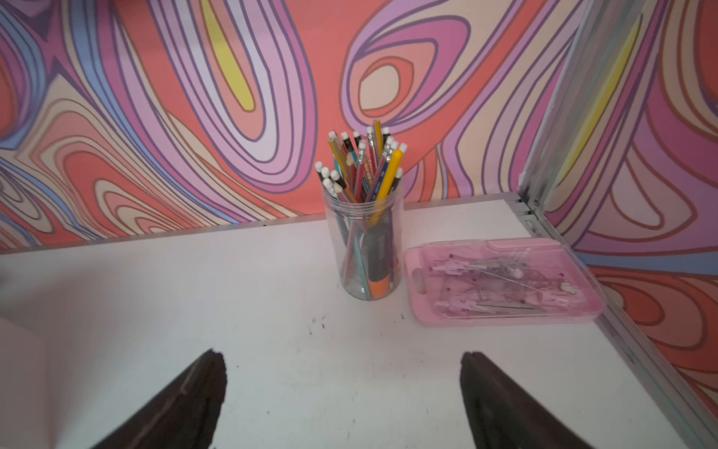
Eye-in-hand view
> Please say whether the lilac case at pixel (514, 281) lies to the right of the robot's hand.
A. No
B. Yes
B
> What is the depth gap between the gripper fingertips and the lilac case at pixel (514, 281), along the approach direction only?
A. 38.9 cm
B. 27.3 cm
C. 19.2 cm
C
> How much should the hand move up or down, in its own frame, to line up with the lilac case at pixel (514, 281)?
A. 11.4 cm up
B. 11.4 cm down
B
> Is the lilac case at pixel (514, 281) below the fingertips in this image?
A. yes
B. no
B
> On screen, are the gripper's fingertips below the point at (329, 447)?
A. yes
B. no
B
